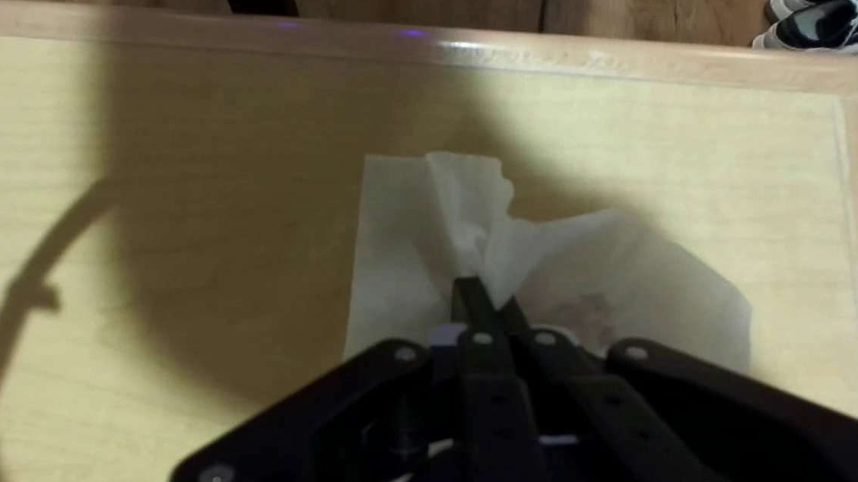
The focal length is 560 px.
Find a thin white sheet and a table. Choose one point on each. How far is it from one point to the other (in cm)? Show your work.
Thin white sheet: at (626, 278), depth ≈ 16.5 cm
Table: at (9, 332), depth ≈ 18.4 cm
Gap in the image plane ≈ 19.6 cm
Depth gap = 18.4 − 16.5 = 1.9 cm
Straight-line distance = √(gap in the image plane² + depth gap²) = √(19.6² + 1.9²) = 19.7 cm
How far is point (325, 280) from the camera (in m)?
0.18
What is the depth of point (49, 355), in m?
0.18
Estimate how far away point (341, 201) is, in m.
0.19
